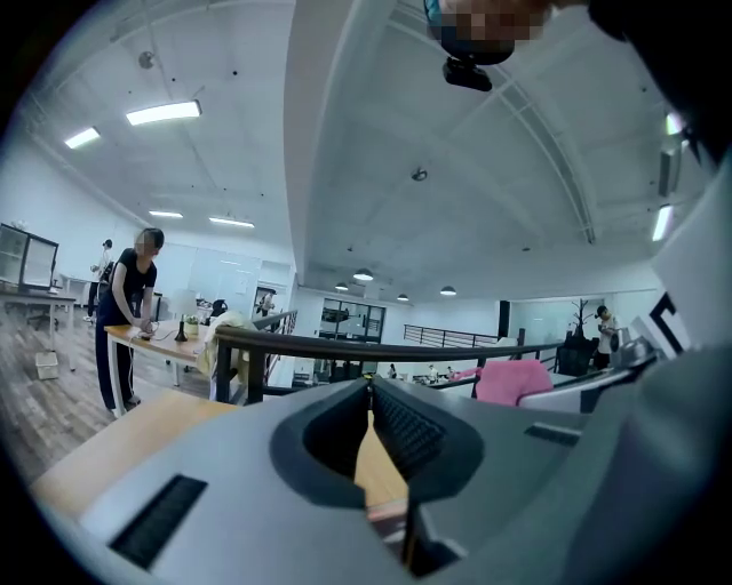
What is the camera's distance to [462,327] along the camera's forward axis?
17.699ft

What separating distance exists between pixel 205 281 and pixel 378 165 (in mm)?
5058

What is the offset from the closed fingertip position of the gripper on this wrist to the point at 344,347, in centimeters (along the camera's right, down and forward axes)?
(-9.6, 18.8, 62.1)

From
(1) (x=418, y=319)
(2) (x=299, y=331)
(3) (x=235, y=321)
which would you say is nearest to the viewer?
(3) (x=235, y=321)

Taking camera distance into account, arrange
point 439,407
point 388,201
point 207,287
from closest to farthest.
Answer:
1. point 439,407
2. point 388,201
3. point 207,287

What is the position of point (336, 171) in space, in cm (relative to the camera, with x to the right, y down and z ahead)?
(-48.1, -208.2, 257.8)

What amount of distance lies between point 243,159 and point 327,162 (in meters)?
1.797

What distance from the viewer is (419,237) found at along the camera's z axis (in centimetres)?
414.5

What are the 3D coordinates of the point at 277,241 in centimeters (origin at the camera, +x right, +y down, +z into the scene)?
(-277.7, -163.7, 500.8)

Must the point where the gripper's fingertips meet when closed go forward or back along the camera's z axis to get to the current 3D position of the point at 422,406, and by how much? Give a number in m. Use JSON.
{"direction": "back", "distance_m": 0.042}

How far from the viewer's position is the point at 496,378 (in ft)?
0.458

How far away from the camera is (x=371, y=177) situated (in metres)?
2.639

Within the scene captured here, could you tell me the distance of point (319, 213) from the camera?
3.729 m

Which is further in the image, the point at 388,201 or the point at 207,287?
the point at 207,287

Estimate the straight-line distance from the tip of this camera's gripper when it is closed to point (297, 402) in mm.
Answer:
56

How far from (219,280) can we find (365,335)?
16.731 feet

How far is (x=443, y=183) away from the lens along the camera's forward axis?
2.487 metres

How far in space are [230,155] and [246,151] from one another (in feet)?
1.386

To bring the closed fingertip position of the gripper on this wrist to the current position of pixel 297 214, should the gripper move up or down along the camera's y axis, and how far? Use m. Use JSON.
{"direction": "up", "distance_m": 0.975}

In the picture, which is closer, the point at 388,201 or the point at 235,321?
the point at 235,321

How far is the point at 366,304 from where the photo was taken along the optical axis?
675.9 centimetres

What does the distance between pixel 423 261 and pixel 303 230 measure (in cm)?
419.1

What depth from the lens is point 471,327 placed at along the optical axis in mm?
5126

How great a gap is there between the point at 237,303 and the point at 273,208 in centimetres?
273.4

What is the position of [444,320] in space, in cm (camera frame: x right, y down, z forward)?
(292.5, 101.5, 597.9)

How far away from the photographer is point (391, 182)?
2.685 m

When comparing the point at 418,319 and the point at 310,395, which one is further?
the point at 418,319
